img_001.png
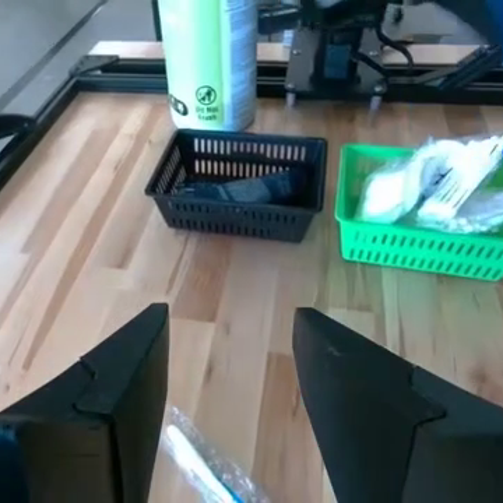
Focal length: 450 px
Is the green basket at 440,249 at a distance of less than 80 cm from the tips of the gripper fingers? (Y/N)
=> Y
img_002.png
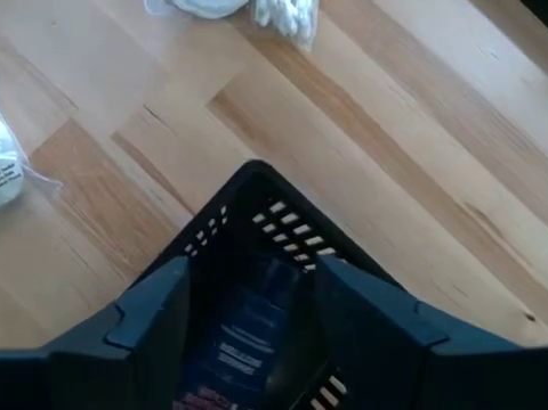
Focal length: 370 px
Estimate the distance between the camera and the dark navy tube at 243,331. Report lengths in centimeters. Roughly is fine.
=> 16
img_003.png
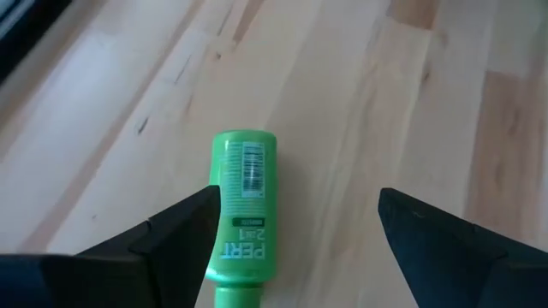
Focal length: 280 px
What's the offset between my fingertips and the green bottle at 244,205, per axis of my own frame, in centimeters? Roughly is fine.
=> left 3, down 2, forward 3
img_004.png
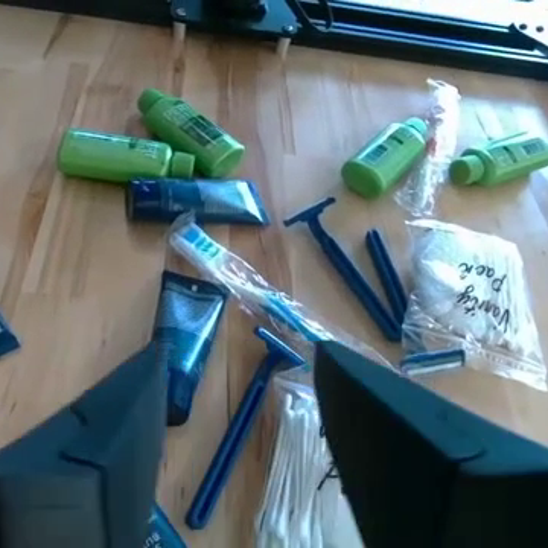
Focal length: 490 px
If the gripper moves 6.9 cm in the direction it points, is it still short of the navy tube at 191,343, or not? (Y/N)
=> Y
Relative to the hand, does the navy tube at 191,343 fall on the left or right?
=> left
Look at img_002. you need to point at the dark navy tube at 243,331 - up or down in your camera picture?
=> down
